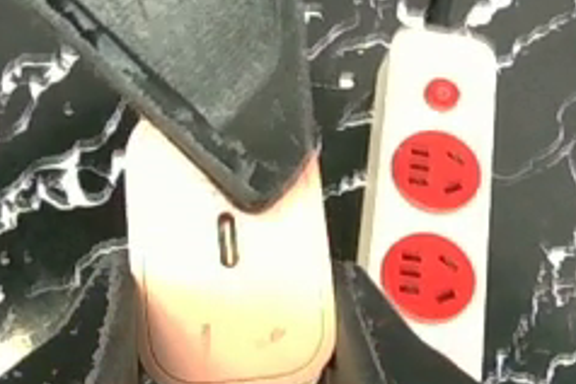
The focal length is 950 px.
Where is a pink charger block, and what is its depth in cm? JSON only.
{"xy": [226, 281], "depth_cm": 13.0}
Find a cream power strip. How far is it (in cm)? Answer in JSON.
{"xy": [427, 204], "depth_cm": 37.2}
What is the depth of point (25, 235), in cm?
38.5
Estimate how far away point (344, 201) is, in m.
0.404
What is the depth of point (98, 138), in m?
0.406
